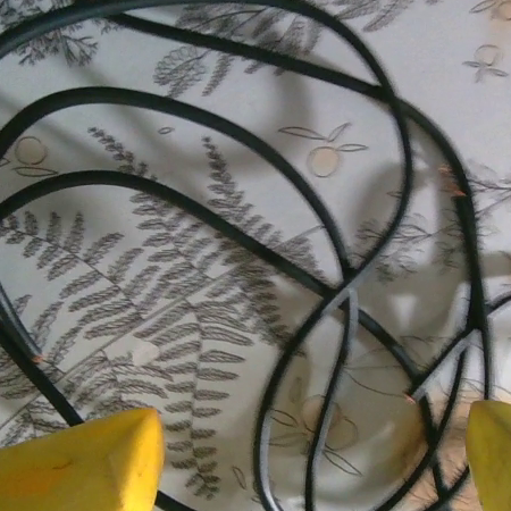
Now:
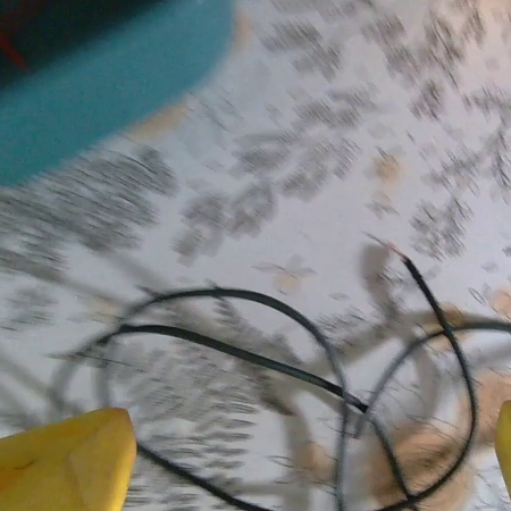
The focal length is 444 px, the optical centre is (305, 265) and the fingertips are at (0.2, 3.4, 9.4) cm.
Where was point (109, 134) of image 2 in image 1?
out of view
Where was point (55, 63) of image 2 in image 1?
out of view
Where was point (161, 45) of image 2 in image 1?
out of view
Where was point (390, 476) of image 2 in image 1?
[424, 456]
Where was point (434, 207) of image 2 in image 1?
out of view
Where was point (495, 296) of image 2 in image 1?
out of view
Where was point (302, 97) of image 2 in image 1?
out of view
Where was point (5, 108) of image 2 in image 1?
out of view
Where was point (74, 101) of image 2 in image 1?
out of view
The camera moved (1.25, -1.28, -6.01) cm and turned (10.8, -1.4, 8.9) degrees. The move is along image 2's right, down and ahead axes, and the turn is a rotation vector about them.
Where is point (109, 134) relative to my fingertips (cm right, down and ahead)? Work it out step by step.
In image 1: out of view, so can't triangulate
Depth: about 17.1 cm
Right of the camera = (x - centre x) * depth / focal length = (109 - 305) * 17.1 / 444 = -7.5 cm
Down from the camera = (y - centre y) * depth / focal length = (134 - 265) * 17.1 / 444 = -5.0 cm
Offset = (right, down, depth) - fingertips = (-7.5, -5.0, 17.1) - (0.2, 3.4, 9.4) = (-7.7, -8.4, 7.7) cm
Would the fingertips close on that exact spot? no
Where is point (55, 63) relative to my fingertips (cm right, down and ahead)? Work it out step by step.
In image 1: out of view, so can't triangulate
Depth: about 11.7 cm
Right of the camera = (x - centre x) * depth / focal length = (55 - 305) * 11.7 / 444 = -6.6 cm
Down from the camera = (y - centre y) * depth / focal length = (63 - 265) * 11.7 / 444 = -5.3 cm
Offset = (right, down, depth) - fingertips = (-6.6, -5.3, 11.7) - (0.2, 3.4, 9.4) = (-6.8, -8.7, 2.3) cm
Would the fingertips close on that exact spot? no
